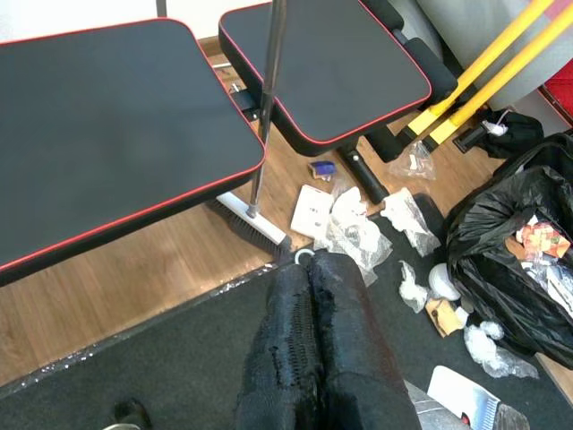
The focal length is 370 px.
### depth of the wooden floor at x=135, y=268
Approx. 77.0 cm.

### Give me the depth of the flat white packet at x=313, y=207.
Approx. 94.5 cm.

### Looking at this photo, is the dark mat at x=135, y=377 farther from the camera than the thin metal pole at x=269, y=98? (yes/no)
Yes.

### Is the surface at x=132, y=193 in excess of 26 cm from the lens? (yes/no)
Yes.

